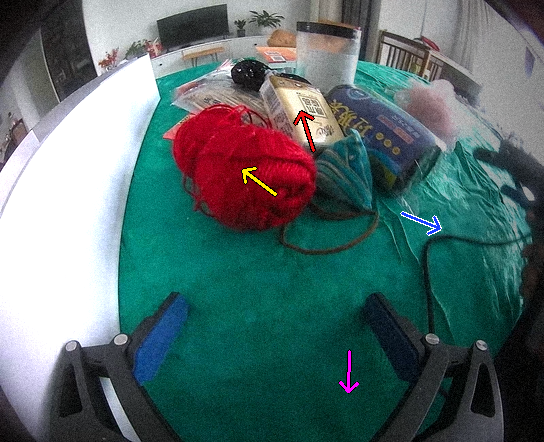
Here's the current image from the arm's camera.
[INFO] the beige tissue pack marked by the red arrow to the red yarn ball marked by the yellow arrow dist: 83 mm
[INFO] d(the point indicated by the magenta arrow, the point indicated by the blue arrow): 150 mm
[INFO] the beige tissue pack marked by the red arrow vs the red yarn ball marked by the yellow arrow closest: The red yarn ball
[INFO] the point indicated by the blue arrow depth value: 143 mm
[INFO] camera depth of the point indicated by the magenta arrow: 87 mm
